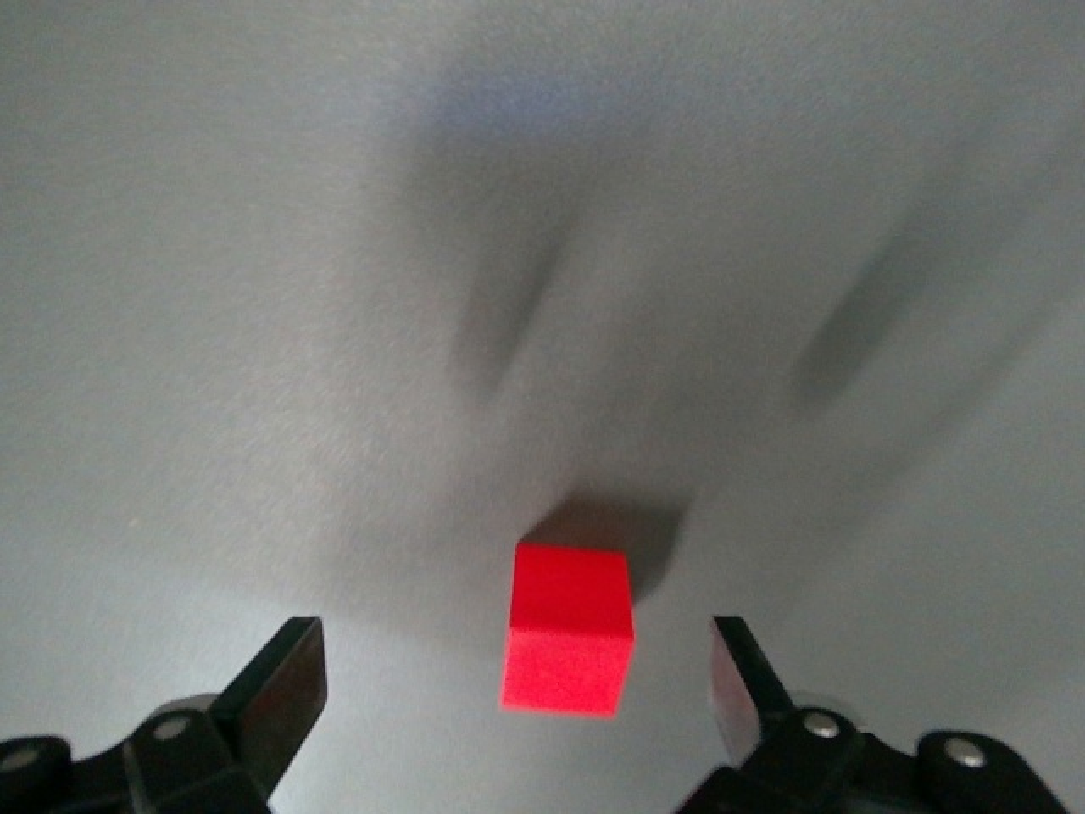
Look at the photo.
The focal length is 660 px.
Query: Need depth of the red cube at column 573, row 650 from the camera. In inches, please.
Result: 7.1 inches
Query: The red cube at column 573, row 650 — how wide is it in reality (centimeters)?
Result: 3.4 centimeters
